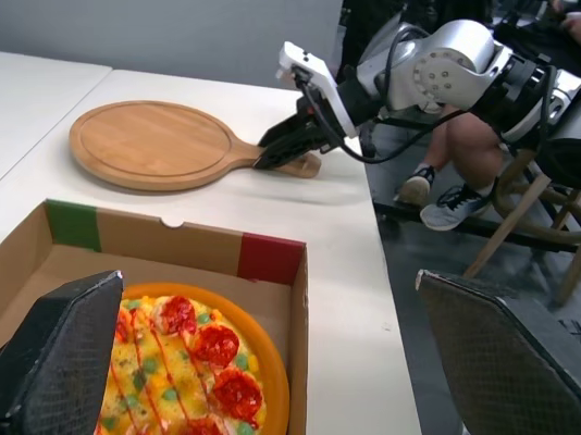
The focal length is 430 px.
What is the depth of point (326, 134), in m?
0.432
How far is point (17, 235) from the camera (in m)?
0.319
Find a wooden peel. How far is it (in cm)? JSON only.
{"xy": [149, 146], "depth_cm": 48.6}
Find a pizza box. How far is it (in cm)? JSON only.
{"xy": [64, 243], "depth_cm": 36.9}
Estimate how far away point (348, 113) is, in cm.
42.6
